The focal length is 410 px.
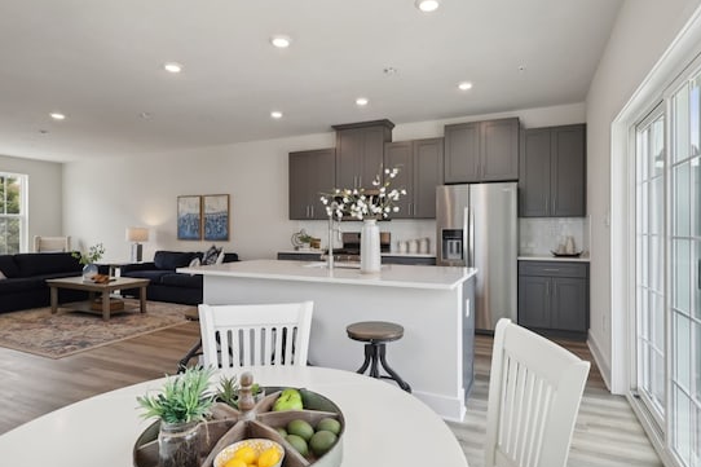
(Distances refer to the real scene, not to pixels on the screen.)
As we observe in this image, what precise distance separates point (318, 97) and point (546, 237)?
3.21m

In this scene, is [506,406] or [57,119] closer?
[506,406]

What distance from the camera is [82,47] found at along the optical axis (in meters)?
3.37

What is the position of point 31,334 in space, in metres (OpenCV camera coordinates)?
(-3.62, 1.15, 4.80)

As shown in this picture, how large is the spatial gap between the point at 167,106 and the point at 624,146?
476 centimetres

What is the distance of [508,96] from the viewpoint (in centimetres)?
453

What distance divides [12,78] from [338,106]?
129 inches

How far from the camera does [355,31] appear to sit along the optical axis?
306 cm

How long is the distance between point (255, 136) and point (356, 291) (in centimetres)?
443

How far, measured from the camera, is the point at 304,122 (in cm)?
574

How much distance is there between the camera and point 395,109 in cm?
506

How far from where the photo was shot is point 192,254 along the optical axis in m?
7.20

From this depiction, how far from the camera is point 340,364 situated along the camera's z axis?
120 inches

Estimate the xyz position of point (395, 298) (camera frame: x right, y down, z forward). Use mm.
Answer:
(313, 449, 2857)

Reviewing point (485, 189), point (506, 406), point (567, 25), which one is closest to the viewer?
point (506, 406)

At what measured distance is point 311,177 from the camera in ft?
20.0

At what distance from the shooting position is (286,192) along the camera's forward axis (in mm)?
6710

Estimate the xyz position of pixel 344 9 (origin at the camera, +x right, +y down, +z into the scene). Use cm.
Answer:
(-4, -149, 275)

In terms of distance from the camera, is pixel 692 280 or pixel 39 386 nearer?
pixel 692 280

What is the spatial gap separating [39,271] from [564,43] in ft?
26.1

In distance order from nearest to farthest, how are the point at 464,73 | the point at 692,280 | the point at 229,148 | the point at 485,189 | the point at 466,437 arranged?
the point at 692,280
the point at 466,437
the point at 464,73
the point at 485,189
the point at 229,148

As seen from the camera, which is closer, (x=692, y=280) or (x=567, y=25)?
(x=692, y=280)

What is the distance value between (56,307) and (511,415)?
660 centimetres
